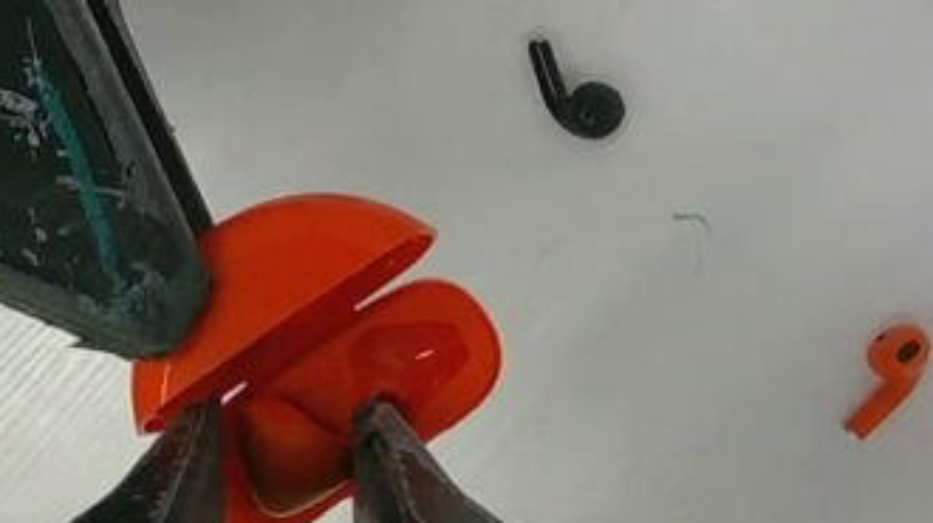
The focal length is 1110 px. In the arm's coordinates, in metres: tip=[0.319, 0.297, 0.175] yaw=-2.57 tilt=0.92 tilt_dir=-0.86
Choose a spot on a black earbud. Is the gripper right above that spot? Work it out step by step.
Black earbud: at (589, 111)
Where the gripper would land: (289, 422)
Gap right in the picture ≈ 0.052 m
Gap up in the picture ≈ 0.069 m
Picture right, in the arm's axes = (cos(yaw), sin(yaw)) = (cos(-2.57), sin(-2.57)) = (-0.841, -0.541)
Picture up, in the arm's axes = (-sin(yaw), cos(yaw)) = (0.541, -0.841)
Move = gap right × picture right + gap up × picture up = 0.052 × (-0.841, -0.541) + 0.069 × (0.541, -0.841) = (-0.006, -0.086) m
New position = tip + move = (0.319, 0.297) + (-0.006, -0.086) = (0.313, 0.211) m
Distance to move = √((-0.006)² + (-0.086)²) = 0.086 m
Lined up (within 0.02 m)? 0.086 ≥ 0.02, so no
